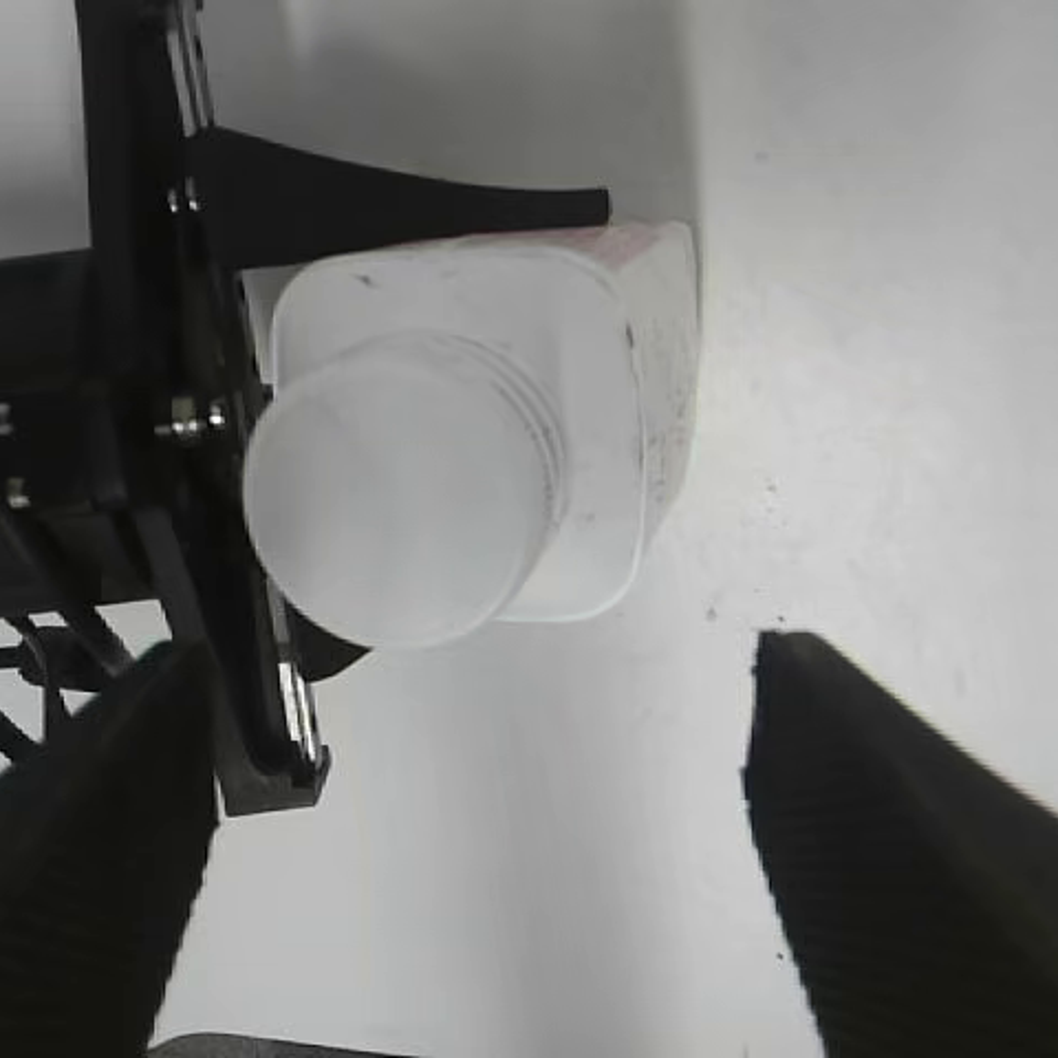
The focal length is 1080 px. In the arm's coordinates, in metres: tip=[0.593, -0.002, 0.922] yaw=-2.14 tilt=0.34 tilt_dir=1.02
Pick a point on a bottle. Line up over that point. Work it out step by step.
Bottle: at (611, 422)
Spot straight below the gripper: (585, 530)
Gap right in the image ~ 0.001 m
Gap up in the image ~ 0.015 m
Image right, in the arm's axes = (cos(yaw), sin(yaw)) = (cos(-2.14), sin(-2.14)) = (-0.539, -0.842)
Image up, in the arm's axes = (-sin(yaw), cos(yaw)) = (0.842, -0.539)
Move = gap right * image right + gap up * image up = 0.001 * (-0.539, -0.842) + 0.015 * (0.842, -0.539) = (0.012, -0.009) m
Goal = tip + move = (0.593, -0.002) + (0.012, -0.009) = (0.605, -0.011) m
Distance to move = sqrt(0.012**2 + (-0.009)**2) = 0.015 m
Lined up before moving (within 0.02 m)? 0.015 < 0.02, so yes
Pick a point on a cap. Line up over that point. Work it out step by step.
Cap: at (397, 488)
Spot straight below the gripper: (585, 530)
Gap right in the image ~ -0.020 m
Gap up in the image ~ 0.013 m
Image right, in the arm's axes = (cos(yaw), sin(yaw)) = (cos(-2.14), sin(-2.14)) = (-0.539, -0.842)
Image up, in the arm's axes = (-sin(yaw), cos(yaw)) = (0.842, -0.539)
Move = gap right * image right + gap up * image up = -0.020 * (-0.539, -0.842) + 0.013 * (0.842, -0.539) = (0.022, 0.010) m
Goal = tip + move = (0.593, -0.002) + (0.022, 0.010) = (0.615, 0.008) m
Distance to move = sqrt(0.022**2 + 0.010**2) = 0.024 m
Lined up before moving (within 0.02 m)? 0.024 >= 0.02, so no
